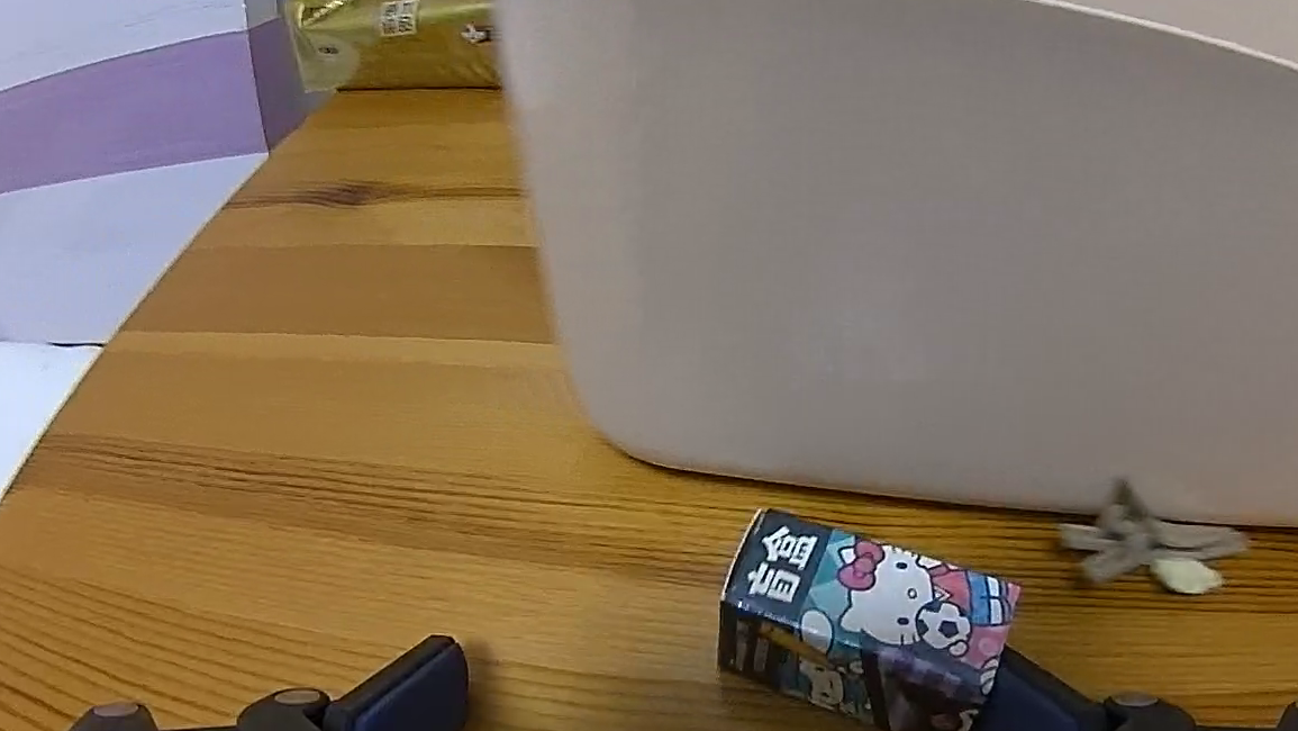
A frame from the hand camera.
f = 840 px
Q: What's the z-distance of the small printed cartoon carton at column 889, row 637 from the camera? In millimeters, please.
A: 131 mm
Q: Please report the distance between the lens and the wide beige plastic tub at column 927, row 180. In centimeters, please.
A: 11.6 cm
